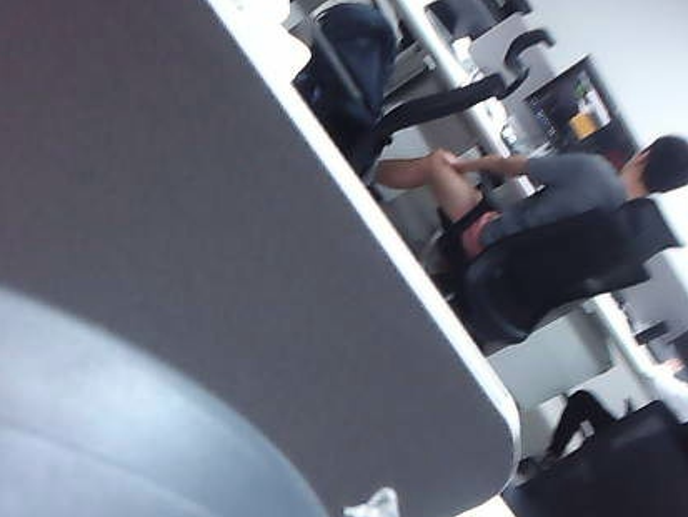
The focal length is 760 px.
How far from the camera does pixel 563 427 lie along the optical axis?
11.362ft

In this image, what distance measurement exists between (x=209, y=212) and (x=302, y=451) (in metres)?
0.115

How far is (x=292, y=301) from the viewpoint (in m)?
0.317

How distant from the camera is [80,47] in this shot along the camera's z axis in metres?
0.296

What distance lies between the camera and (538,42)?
7.329 feet

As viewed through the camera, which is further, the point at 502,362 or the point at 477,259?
the point at 502,362

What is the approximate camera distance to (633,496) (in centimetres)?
176.7

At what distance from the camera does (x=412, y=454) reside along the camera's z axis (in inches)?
13.11

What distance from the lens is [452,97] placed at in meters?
2.303

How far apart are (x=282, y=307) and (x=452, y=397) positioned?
8.1 cm

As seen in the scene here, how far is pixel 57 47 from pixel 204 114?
0.197ft

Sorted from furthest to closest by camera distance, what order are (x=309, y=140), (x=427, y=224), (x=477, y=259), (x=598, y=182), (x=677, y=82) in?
(x=677, y=82)
(x=427, y=224)
(x=477, y=259)
(x=598, y=182)
(x=309, y=140)

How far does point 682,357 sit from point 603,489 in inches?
84.03

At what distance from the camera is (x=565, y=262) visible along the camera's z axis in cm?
271.7

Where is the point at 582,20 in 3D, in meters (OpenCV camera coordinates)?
(1.355, -1.353, 4.195)

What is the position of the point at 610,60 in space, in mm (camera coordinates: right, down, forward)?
(1504, -1116, 4155)

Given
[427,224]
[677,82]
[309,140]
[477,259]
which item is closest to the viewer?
[309,140]

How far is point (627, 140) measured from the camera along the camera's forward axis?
3.326 m

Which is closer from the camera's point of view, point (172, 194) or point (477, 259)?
point (172, 194)

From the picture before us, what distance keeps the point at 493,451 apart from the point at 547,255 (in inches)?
98.68

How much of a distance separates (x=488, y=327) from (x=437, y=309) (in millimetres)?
2706

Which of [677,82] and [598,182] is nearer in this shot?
[598,182]

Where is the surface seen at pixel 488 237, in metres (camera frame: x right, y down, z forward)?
(0.561, -0.080, 2.896)
